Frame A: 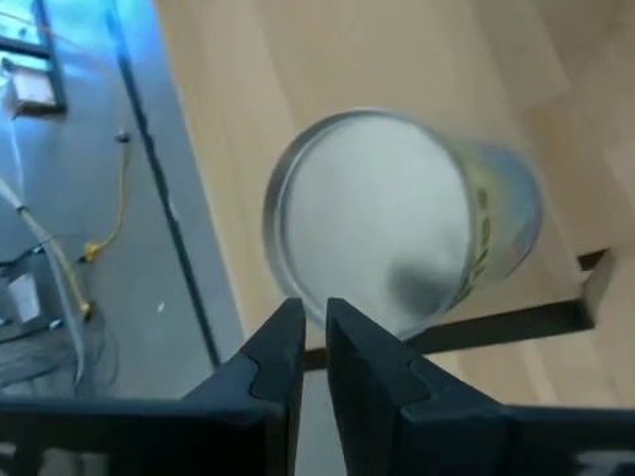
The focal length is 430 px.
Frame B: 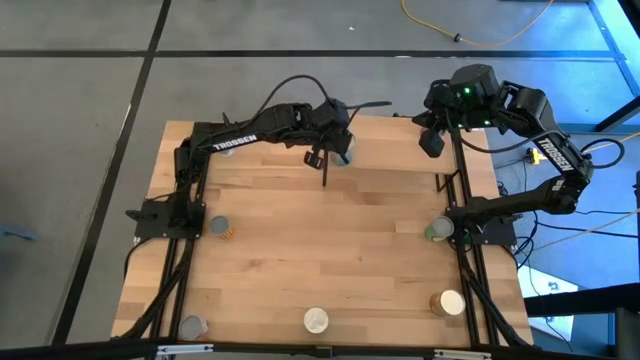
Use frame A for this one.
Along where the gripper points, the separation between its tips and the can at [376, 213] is 0.020 m.
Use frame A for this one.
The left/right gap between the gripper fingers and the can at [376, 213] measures 0.019 m right.
